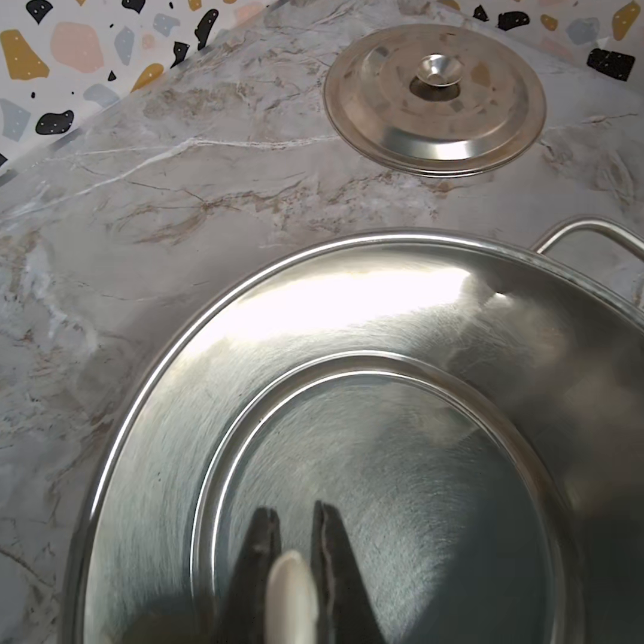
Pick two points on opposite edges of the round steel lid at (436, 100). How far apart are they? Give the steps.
Real size ~ 25.9 cm
Endpoints: (324, 100), (544, 100)
Size in pixels = 544 - 324 = 220 px
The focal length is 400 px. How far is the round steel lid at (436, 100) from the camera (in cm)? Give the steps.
Depth = focal length * real size / size in pixels = 400 * 25.9 / 220 = 47.1 cm
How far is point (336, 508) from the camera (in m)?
0.290
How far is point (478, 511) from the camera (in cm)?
28.5
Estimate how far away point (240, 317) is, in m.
0.197
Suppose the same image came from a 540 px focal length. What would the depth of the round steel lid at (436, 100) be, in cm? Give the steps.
Depth = focal length * real size / size in pixels = 540 * 25.9 / 220 = 63.6 cm
